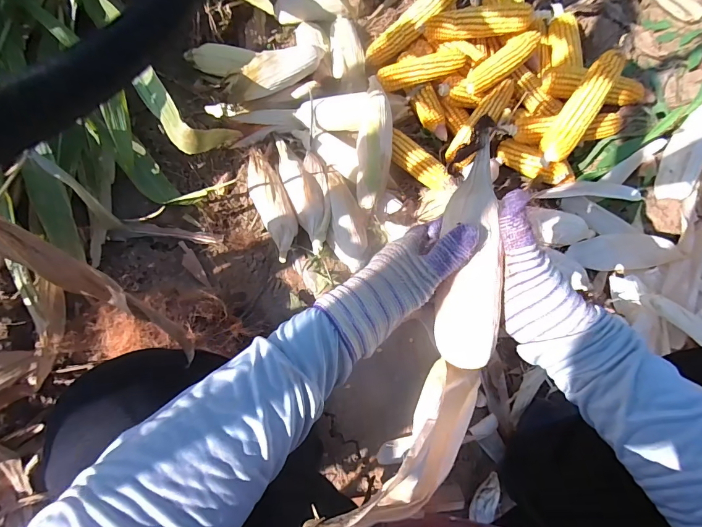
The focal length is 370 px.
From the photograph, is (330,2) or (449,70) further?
(330,2)

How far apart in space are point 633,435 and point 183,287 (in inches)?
26.45

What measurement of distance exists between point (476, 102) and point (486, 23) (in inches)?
5.44

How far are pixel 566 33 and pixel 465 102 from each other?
227 mm

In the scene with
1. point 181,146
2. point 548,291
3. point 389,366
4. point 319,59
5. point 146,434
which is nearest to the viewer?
point 146,434

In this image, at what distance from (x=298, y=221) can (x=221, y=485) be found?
0.526 metres

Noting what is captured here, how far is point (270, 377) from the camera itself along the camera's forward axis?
0.800ft

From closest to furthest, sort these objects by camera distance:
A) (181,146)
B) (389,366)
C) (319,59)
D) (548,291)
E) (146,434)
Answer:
(146,434), (548,291), (181,146), (389,366), (319,59)

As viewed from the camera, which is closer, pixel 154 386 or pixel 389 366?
pixel 154 386

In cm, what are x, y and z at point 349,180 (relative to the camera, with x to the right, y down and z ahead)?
(-0.4, -16.2, 72.7)

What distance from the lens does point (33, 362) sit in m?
0.539

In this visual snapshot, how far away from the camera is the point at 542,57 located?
0.731 m

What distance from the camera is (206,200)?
752mm

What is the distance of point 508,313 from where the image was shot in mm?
313

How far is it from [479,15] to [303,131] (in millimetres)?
382

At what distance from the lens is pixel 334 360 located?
10.43 inches

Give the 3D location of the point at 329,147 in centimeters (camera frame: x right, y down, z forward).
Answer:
(-4.4, -22.6, 72.9)

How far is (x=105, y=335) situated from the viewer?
0.559m

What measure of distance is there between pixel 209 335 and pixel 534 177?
0.624m

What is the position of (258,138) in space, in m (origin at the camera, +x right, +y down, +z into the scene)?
(-0.189, -0.254, 0.758)

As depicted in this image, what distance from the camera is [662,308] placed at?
526mm

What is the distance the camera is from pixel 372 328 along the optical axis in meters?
0.274

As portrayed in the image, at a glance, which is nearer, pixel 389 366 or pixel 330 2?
pixel 389 366
